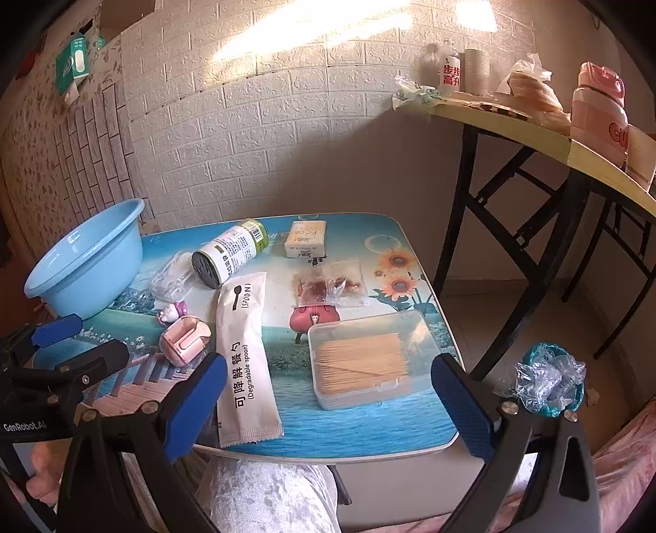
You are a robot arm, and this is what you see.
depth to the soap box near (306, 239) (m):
0.305
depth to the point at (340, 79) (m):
0.514
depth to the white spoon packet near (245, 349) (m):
0.181
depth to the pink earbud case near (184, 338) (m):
0.182
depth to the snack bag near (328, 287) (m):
0.249
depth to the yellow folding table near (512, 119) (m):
0.167
